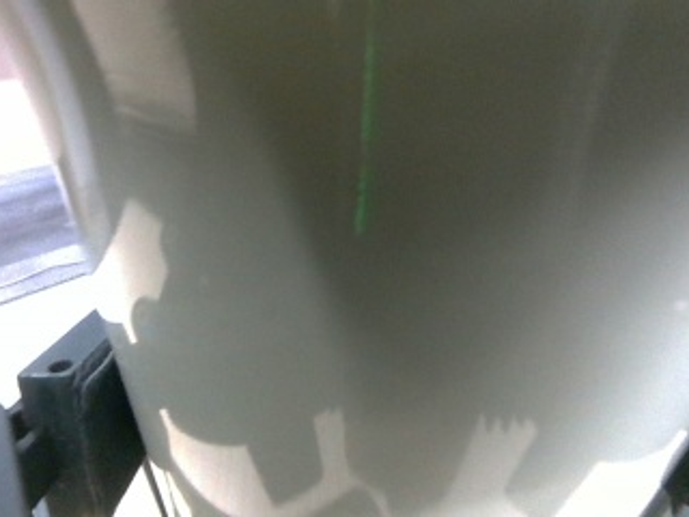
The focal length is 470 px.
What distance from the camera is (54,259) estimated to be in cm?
150.2

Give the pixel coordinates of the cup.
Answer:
(399,246)

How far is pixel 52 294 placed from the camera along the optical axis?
12.17 inches

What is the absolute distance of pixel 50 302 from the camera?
0.301 meters

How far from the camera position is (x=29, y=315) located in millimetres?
290

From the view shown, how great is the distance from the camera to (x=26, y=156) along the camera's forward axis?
49.25 inches

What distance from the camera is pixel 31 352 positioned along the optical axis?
10.29 inches

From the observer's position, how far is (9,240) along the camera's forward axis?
1.587 m
